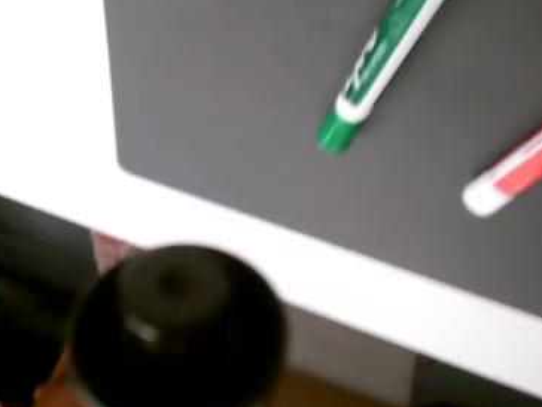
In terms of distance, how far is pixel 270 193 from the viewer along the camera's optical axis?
1.129 feet

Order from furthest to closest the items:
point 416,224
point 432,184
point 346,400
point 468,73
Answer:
point 346,400 → point 416,224 → point 432,184 → point 468,73

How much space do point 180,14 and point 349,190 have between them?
0.141 meters

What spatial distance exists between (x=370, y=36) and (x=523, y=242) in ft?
0.518

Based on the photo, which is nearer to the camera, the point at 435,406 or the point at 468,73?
the point at 468,73

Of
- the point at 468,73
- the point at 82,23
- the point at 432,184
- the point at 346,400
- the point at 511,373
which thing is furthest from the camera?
the point at 346,400

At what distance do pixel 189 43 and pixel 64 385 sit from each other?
1.972 metres

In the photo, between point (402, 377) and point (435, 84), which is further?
point (402, 377)

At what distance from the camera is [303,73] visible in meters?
0.257

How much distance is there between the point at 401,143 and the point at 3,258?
3234 millimetres

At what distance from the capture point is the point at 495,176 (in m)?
0.259

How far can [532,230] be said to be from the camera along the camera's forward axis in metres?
0.303

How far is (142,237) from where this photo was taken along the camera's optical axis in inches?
17.98

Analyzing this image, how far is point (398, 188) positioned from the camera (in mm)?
305

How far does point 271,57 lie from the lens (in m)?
0.254

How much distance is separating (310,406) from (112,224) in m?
0.385

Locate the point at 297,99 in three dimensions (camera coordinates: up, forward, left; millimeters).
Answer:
(54, 272, -13)

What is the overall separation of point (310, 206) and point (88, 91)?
15.9 centimetres

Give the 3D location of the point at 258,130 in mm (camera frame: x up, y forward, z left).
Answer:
(42, 299, 7)

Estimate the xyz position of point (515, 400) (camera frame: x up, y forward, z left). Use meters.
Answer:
(-0.816, 2.278, -1.004)

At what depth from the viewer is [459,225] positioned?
1.042 ft

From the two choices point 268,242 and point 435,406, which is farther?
point 435,406

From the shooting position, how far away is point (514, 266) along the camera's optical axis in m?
0.333
